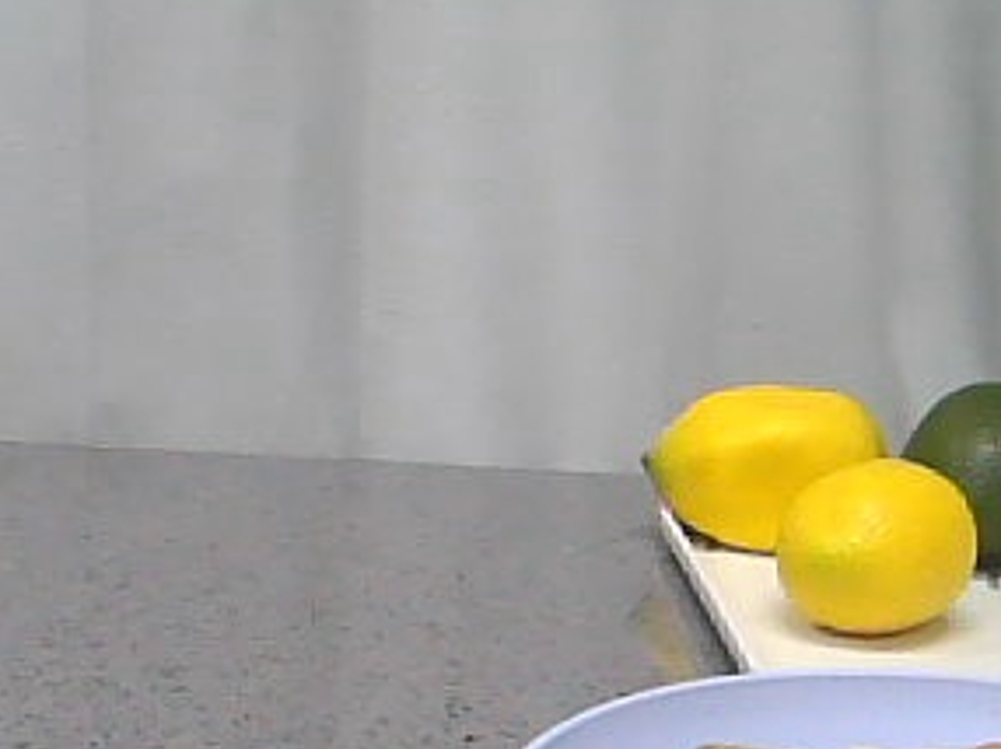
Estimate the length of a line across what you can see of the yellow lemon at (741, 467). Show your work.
Physical size ≈ 7.3 cm
Edges: (679, 521), (831, 392)
Size in the image = √((831 − 679)² + (521 − 392)²) = 199 px
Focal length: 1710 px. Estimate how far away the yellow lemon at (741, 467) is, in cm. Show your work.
Distance from the camera = focal length × physical size / size in the image = 1710 × 7.3 / 199 = 62.7 cm
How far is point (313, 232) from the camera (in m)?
0.766
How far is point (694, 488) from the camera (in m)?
0.648
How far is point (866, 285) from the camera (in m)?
0.769
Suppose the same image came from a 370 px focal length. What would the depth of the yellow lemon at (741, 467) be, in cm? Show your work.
Distance from the camera = focal length × physical size / size in the image = 370 × 7.3 / 199 = 13.6 cm
